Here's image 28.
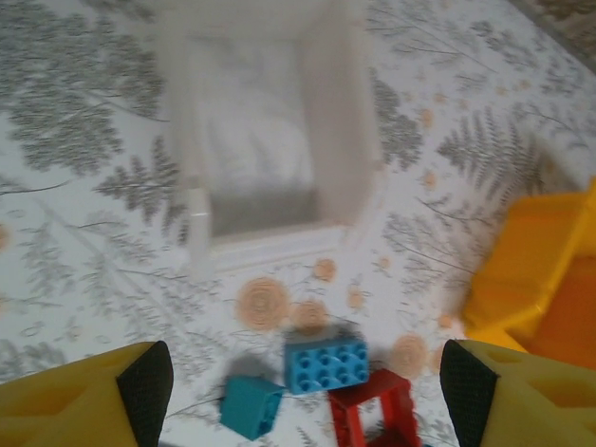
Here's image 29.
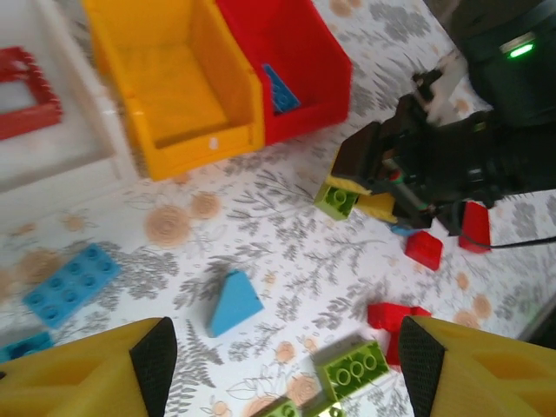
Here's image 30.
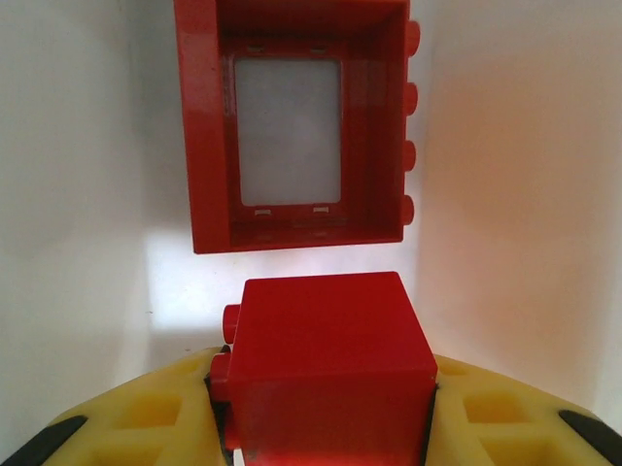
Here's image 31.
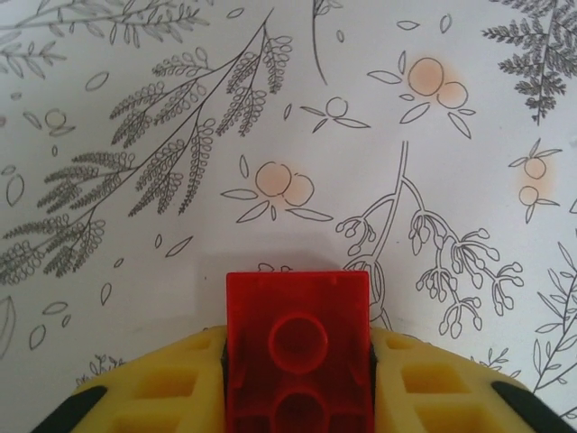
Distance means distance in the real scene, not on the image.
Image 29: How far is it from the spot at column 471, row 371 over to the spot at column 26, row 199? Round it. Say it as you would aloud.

Thirty centimetres.

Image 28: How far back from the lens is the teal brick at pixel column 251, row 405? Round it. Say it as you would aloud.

Twenty-four centimetres.

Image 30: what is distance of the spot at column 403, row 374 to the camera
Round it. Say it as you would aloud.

Six centimetres.

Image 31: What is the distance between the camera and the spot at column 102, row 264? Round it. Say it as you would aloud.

Ten centimetres.

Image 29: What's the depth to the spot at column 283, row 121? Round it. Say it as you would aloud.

Thirty-six centimetres.

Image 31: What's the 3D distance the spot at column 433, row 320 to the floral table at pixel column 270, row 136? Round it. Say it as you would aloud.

Seven centimetres.

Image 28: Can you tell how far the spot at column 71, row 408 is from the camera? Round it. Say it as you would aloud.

Six centimetres.

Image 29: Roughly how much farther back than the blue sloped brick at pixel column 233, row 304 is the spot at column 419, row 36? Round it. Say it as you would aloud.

Thirty centimetres.

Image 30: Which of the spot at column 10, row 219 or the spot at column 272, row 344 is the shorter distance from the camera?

The spot at column 272, row 344.

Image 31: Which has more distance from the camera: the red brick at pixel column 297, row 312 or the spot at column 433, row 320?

The spot at column 433, row 320.

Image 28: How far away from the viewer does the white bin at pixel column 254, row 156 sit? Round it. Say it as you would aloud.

Twenty-eight centimetres.

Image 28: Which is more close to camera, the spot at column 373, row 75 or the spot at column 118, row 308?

The spot at column 118, row 308.

